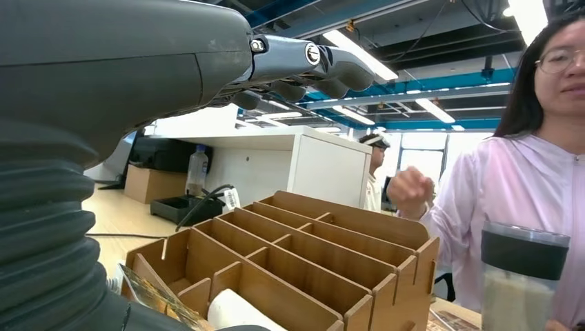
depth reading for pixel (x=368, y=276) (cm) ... 20
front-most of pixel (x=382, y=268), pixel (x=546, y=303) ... pixel (x=382, y=268)
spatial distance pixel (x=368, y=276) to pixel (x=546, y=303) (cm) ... 29
